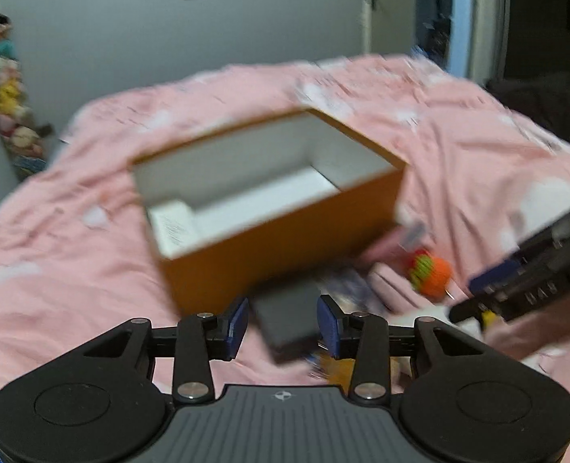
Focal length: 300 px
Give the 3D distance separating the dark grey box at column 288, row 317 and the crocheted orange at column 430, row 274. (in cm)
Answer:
~15.5 cm
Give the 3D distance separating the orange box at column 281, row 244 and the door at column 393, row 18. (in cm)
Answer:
~247.3 cm
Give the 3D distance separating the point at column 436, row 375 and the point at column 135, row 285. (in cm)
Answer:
~34.0 cm
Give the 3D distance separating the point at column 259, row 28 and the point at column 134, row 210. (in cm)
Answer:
~194.8 cm
